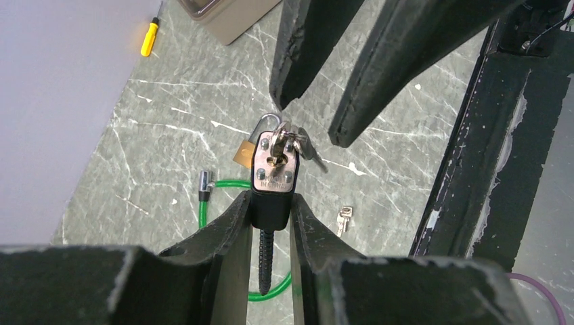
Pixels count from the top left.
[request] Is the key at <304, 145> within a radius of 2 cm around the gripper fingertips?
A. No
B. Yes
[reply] A.
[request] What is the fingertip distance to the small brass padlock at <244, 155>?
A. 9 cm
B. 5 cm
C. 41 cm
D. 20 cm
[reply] C.
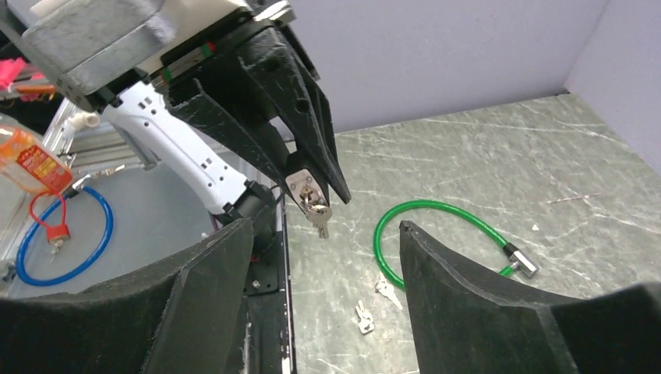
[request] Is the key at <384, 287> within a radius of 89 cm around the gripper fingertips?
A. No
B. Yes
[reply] B.
